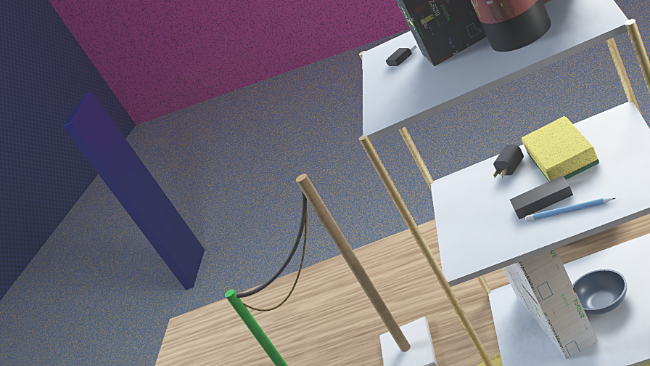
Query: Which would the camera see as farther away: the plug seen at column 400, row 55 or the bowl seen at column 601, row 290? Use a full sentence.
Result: Of the plug seen at column 400, row 55 and the bowl seen at column 601, row 290, the more remote from the camera is the bowl.
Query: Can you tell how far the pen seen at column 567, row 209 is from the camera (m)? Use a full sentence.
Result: The pen seen at column 567, row 209 sits 1.11 meters from the camera.
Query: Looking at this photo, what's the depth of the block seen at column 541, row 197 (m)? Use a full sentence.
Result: Relative to the camera, the block seen at column 541, row 197 sits at a depth of 1.14 meters.
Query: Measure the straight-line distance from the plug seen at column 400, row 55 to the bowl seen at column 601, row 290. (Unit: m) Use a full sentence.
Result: The estimated distance from the bowl seen at column 601, row 290 to the plug seen at column 400, row 55 is 0.51 meters.
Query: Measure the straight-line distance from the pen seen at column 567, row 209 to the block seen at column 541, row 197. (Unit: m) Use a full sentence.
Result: Taking depth into account, the pen seen at column 567, row 209 and the block seen at column 541, row 197 are 0.04 meters apart.
